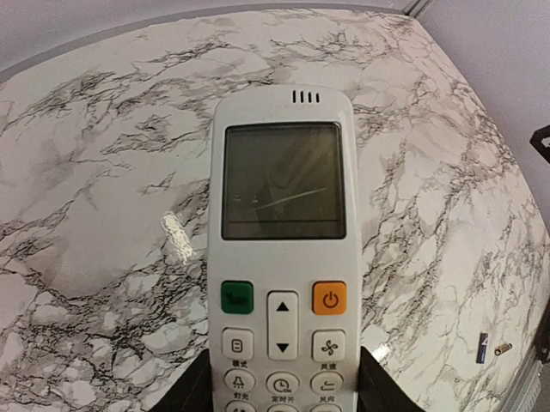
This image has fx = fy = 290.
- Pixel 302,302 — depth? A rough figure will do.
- 0.08 meters
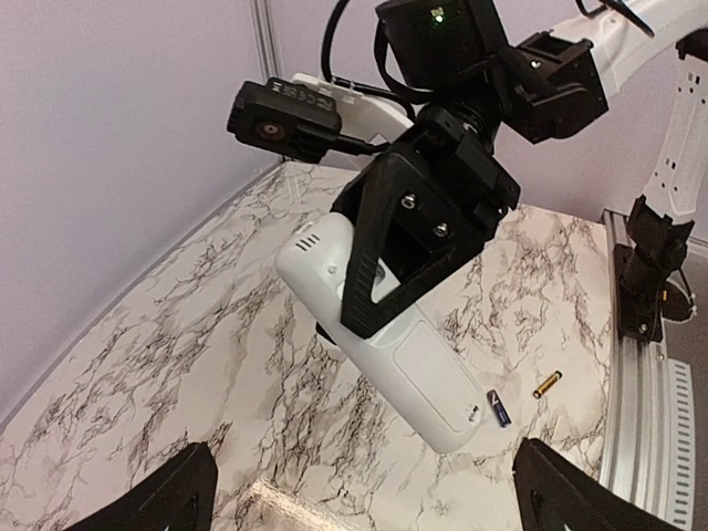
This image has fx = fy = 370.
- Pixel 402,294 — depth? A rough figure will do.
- 0.16 meters
